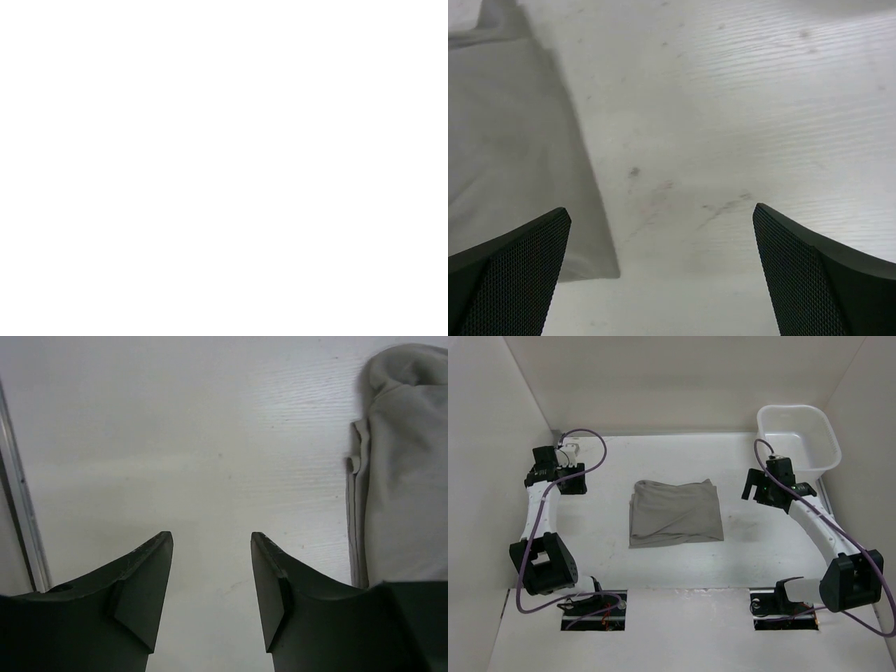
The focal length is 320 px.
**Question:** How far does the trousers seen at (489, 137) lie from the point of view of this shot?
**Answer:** 294 mm.

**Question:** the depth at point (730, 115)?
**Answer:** 251 mm.

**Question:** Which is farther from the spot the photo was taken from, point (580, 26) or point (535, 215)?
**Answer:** Point (535, 215).

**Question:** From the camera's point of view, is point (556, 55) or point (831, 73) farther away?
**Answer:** Point (556, 55).

